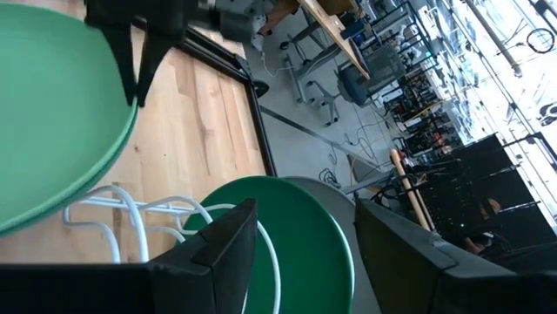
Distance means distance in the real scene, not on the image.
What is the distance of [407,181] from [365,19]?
163.6cm

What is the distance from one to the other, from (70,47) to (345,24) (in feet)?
10.291

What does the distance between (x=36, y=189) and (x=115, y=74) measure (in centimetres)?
12.5

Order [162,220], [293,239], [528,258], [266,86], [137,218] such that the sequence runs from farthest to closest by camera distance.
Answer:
[528,258] > [266,86] > [162,220] > [293,239] > [137,218]

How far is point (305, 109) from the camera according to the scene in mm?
3289

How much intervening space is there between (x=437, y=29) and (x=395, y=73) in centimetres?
160.3

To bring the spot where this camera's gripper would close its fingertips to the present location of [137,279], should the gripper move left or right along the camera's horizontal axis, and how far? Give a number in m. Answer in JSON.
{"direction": "left", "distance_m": 0.028}

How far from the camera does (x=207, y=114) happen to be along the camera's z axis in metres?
0.603

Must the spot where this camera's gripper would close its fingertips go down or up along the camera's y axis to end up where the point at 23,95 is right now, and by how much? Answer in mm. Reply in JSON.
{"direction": "up", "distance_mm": 75}

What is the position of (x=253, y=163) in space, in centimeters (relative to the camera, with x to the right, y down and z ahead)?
(-6.1, 1.2, 66.0)

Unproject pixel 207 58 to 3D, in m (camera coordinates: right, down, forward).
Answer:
(-0.173, -0.240, 0.670)

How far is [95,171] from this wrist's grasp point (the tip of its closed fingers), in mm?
179

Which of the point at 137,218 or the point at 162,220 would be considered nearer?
the point at 137,218

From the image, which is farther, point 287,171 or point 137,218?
point 287,171

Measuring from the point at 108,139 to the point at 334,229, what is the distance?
0.246 m

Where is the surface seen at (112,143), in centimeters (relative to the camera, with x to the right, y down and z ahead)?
(-14.8, -1.3, 24.7)

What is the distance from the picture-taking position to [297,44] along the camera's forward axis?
3655mm

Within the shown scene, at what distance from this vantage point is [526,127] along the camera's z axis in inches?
125.79

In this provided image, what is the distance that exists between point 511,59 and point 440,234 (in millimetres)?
2833

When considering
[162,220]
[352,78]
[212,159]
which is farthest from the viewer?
[352,78]

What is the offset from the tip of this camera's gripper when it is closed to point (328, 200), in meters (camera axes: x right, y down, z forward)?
(0.058, 0.040, 0.286)

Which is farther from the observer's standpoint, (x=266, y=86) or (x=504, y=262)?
(x=504, y=262)

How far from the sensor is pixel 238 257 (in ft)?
0.247

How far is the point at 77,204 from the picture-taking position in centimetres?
33.6

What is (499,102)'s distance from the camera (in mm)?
3484

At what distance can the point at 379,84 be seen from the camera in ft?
10.832

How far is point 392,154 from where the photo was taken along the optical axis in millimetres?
2403
